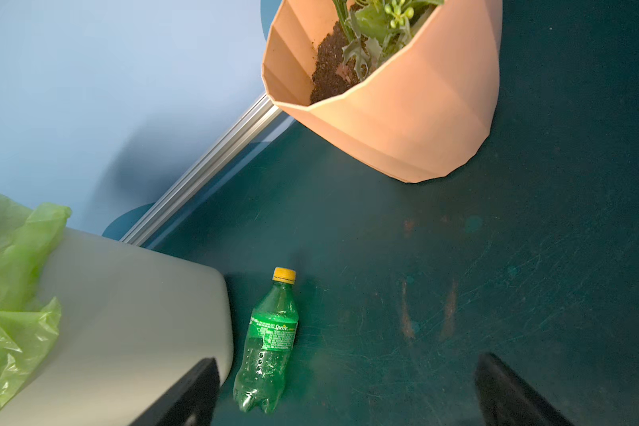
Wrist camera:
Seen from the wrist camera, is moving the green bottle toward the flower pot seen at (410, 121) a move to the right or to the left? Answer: right
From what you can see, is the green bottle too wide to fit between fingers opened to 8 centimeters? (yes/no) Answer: no
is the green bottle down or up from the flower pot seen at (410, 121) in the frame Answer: down
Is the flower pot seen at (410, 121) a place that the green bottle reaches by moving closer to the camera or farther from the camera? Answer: closer
